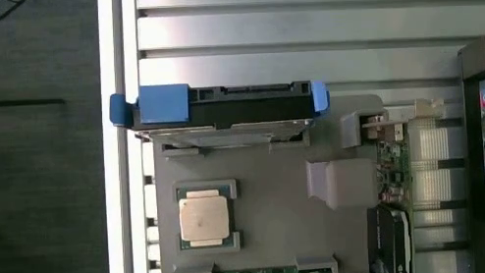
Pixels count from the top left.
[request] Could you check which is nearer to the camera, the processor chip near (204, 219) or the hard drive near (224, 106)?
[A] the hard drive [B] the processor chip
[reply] [A] the hard drive
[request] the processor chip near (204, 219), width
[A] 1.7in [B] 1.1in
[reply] [A] 1.7in
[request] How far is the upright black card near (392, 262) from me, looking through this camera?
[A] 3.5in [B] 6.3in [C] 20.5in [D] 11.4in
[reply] [D] 11.4in
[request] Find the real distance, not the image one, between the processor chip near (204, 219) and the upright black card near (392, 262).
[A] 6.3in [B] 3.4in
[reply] [A] 6.3in
